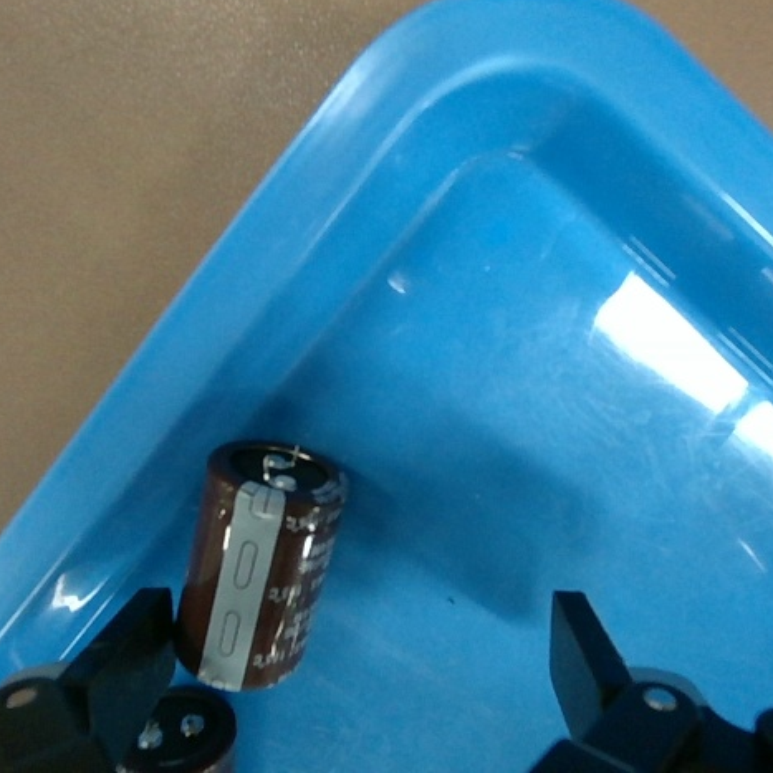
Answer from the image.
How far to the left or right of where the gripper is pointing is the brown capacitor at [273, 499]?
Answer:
Left: 14mm
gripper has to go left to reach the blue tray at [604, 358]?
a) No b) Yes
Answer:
a
